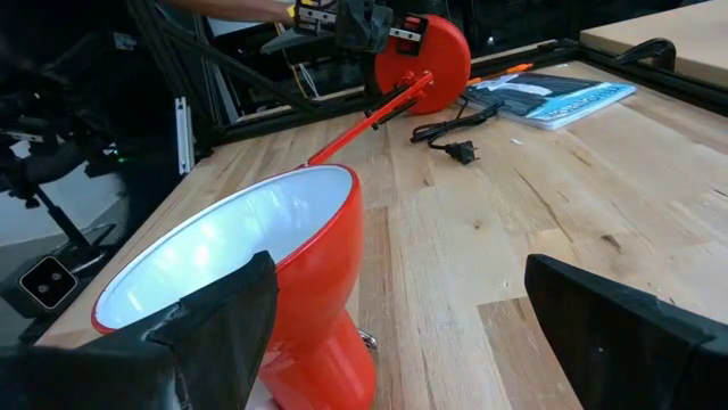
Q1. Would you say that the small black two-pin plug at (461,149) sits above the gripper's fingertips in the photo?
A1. yes

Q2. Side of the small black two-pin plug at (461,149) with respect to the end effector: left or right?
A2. right

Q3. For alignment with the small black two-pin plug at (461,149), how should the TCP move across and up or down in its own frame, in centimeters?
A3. right by 9.6 centimeters, down by 3.3 centimeters

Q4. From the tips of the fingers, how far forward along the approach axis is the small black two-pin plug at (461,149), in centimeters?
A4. about 33.3 centimeters

